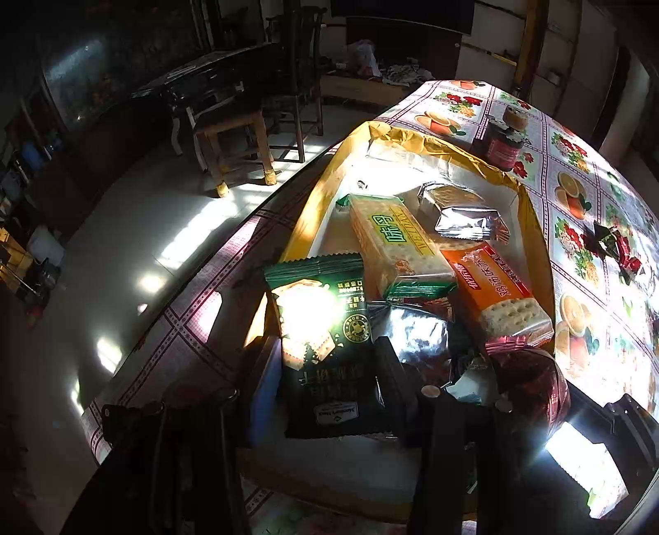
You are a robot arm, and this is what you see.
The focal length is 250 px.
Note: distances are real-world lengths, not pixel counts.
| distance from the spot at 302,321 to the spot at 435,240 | 0.110 m |
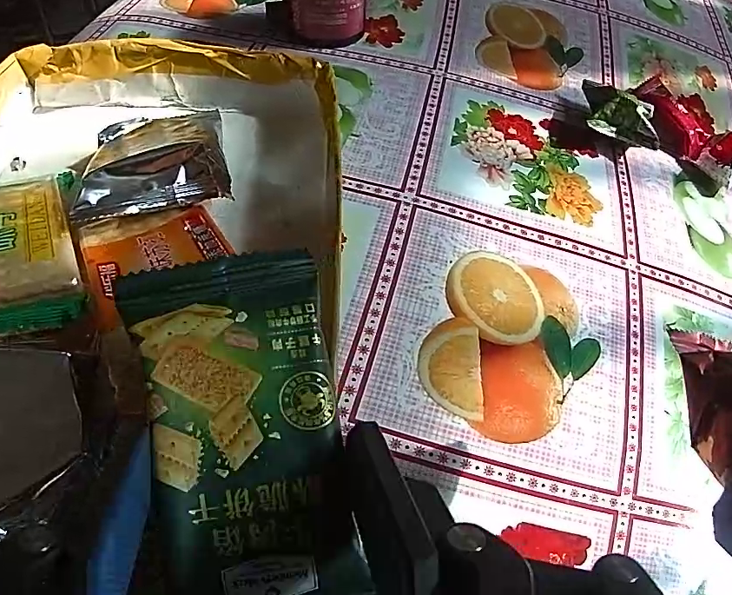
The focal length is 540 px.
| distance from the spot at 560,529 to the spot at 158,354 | 0.162 m |
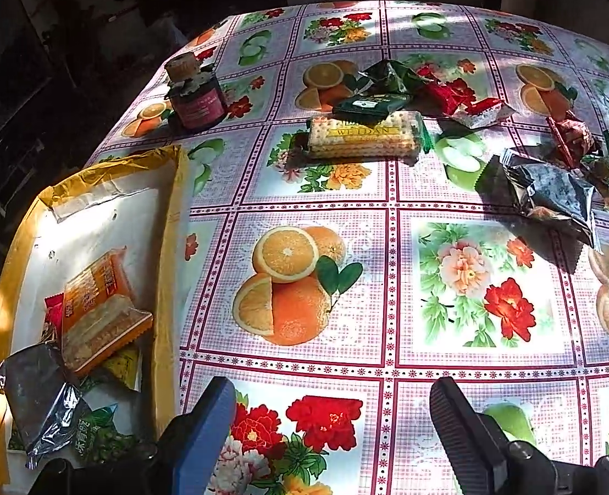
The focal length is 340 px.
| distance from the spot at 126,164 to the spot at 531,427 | 0.389 m |
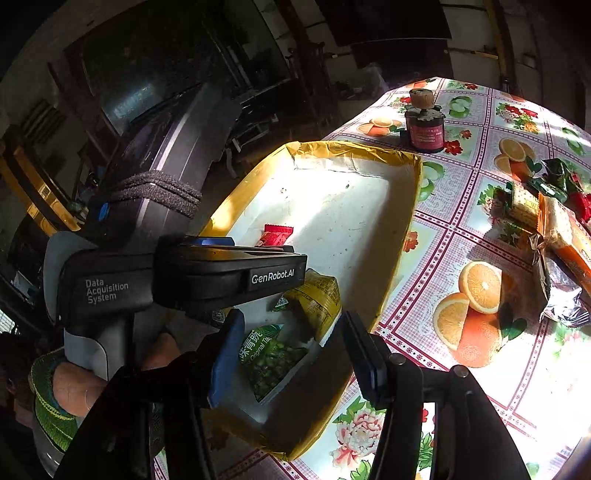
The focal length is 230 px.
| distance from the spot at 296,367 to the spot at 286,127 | 1.631 m |
